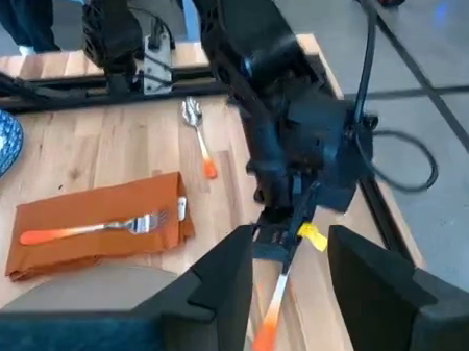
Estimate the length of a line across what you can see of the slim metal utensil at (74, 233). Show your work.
True span: about 18.5 cm
Endpoints: (20, 241), (162, 221)
Span in pixels = sqrt((162 - 20)^2 + (241 - 221)^2) = 143 px
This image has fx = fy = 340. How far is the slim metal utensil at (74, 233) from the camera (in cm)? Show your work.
Distance = focal length * true span / span in pixels = 340 * 18.5 / 143 = 44.0 cm
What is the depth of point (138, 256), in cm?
44.7
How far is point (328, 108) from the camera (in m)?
0.28
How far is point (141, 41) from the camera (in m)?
0.54
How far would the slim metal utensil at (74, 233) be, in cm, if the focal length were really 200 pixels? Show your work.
Distance = focal length * true span / span in pixels = 200 * 18.5 / 143 = 25.9 cm
